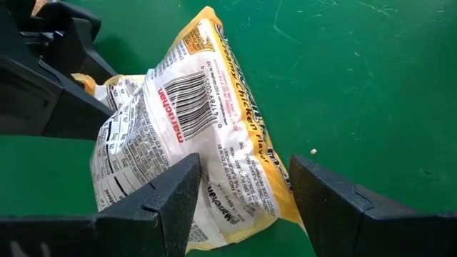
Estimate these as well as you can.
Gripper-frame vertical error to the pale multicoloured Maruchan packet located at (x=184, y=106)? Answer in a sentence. The up/down offset of the pale multicoloured Maruchan packet located at (x=184, y=106) from the tool axis, in the end effector's frame, is 0.027 meters up.
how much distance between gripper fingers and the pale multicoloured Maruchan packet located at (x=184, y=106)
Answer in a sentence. From the end effector fingertips to the pale multicoloured Maruchan packet located at (x=184, y=106) it is 0.042 meters.
